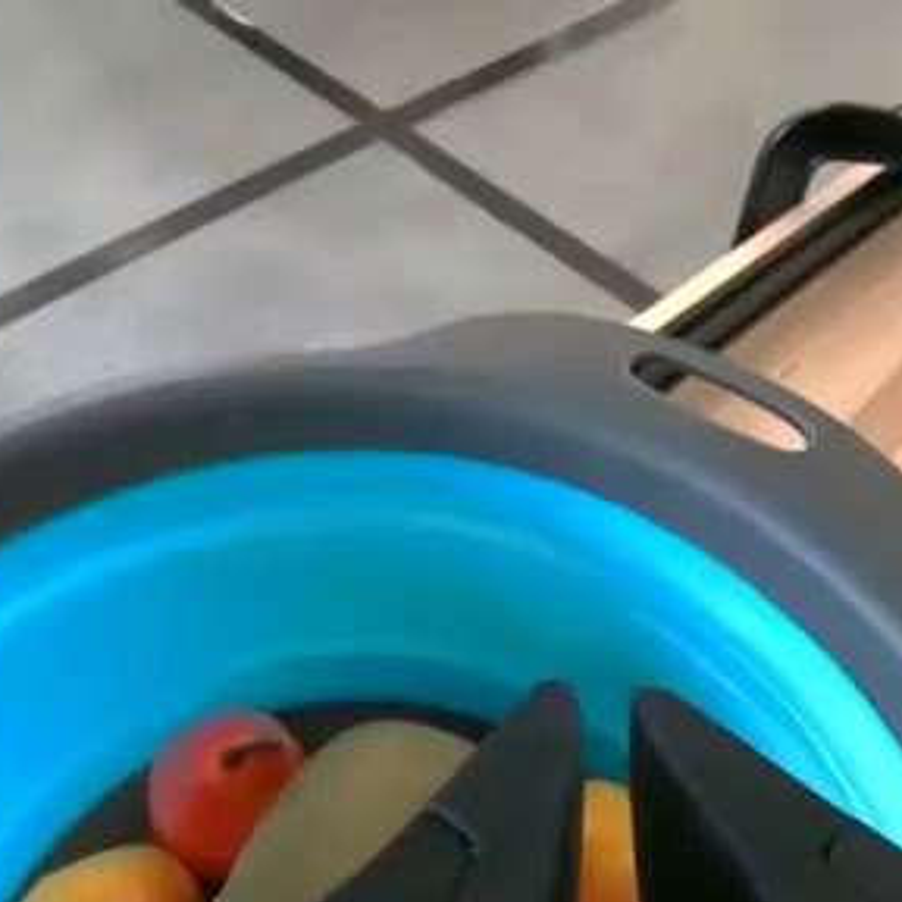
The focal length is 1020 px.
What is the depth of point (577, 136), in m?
2.169
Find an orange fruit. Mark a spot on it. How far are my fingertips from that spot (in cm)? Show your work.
Where the fingertips would meet: at (604, 748), depth ≈ 11.0 cm
Orange fruit: at (123, 891), depth ≈ 16.3 cm
Forward = object depth - fingertip depth = 16.3 - 11.0 = 5.3 cm
Right of the fingertips ≈ -7.2 cm
Down from the fingertips ≈ 3.3 cm
Total distance = √(forward² + right² + down²) = √(5.3² + (-7.2)² + 3.3²) = 9.5 cm
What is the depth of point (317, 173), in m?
2.044
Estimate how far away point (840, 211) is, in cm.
55.3
